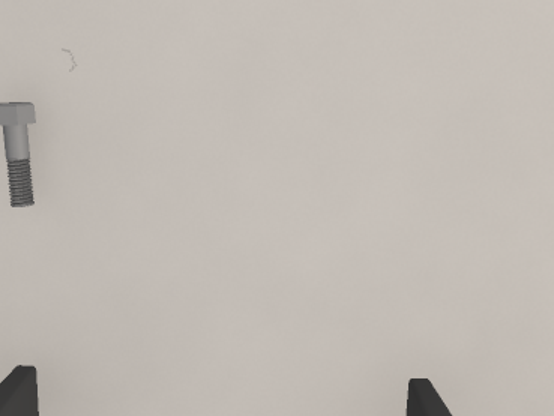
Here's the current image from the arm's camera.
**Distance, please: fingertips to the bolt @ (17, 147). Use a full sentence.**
The straight-line distance between the gripper tips and the bolt @ (17, 147) is 8.6 centimetres.

